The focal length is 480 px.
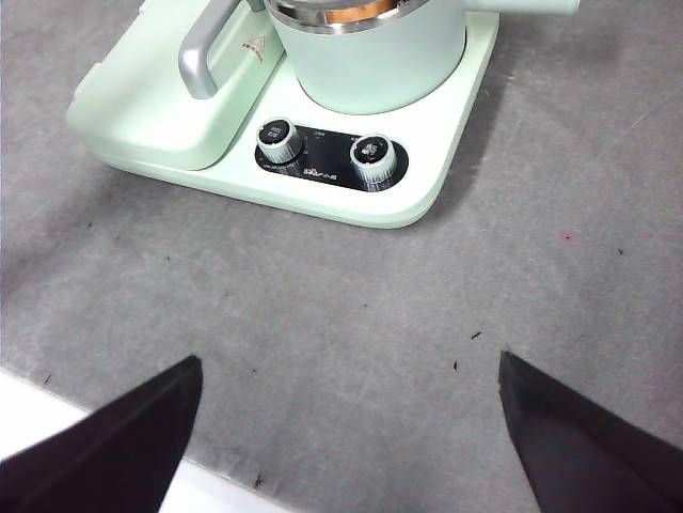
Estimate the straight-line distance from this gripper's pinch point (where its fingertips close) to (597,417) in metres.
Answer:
0.056

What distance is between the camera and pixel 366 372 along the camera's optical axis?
0.359 meters

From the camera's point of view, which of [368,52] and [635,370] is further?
[368,52]

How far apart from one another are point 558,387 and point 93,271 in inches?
18.38

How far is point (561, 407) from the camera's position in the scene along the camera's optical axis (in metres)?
0.091

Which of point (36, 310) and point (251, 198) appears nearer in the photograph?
point (251, 198)

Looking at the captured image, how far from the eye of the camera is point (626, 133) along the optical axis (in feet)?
1.317

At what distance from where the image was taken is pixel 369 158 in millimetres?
358

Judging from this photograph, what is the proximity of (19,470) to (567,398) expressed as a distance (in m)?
0.096

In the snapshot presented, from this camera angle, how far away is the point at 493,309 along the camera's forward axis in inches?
14.13

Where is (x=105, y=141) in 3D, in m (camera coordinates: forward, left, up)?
(0.433, 0.219, 0.101)

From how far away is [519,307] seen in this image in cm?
35.5

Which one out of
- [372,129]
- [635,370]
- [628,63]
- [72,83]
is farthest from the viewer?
[72,83]

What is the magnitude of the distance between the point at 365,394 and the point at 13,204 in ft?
1.507

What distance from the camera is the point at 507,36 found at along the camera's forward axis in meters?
0.483

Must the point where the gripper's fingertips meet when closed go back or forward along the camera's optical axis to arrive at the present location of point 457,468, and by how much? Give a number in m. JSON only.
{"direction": "forward", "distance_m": 0.193}

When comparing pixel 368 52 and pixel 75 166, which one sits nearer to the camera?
pixel 368 52

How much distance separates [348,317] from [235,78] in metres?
0.228

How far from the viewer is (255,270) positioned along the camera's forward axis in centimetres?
42.4

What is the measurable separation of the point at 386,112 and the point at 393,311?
0.537ft

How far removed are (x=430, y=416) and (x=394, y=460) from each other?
0.125 ft

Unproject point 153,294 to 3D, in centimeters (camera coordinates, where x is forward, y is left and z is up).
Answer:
(43.7, 17.8, -3.6)

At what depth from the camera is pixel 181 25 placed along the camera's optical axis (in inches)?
18.34

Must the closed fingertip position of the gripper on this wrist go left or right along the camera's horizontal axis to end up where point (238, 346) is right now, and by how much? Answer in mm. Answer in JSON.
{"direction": "left", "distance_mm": 92}

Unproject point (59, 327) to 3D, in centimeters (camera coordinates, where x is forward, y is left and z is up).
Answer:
(44.5, 26.7, -6.7)

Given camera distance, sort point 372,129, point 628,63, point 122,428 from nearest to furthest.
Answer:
point 122,428, point 372,129, point 628,63

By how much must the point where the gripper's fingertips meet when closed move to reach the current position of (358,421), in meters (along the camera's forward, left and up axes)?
(0.221, -0.005, -0.089)
